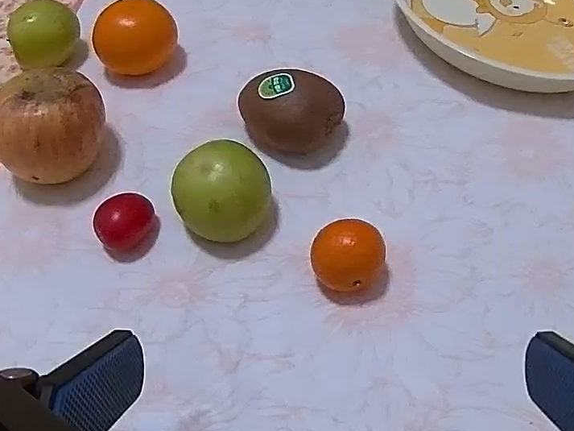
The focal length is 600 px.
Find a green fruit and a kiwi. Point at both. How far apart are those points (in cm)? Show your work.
Green fruit: at (220, 188), depth ~ 29.4 cm
Kiwi: at (291, 111), depth ~ 33.5 cm
Difference across the image ~ 5.4 cm
Depth difference = 33.5 - 29.4 = 4.1 cm
Total distance = sqrt(difference across the image**2 + depth difference**2) = sqrt(5.4**2 + 4.1**2) = 6.8 cm
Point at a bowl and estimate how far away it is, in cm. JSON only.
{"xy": [529, 20], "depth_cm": 44.9}
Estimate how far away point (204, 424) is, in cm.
26.1
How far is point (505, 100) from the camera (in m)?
0.397
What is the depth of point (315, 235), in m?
0.328
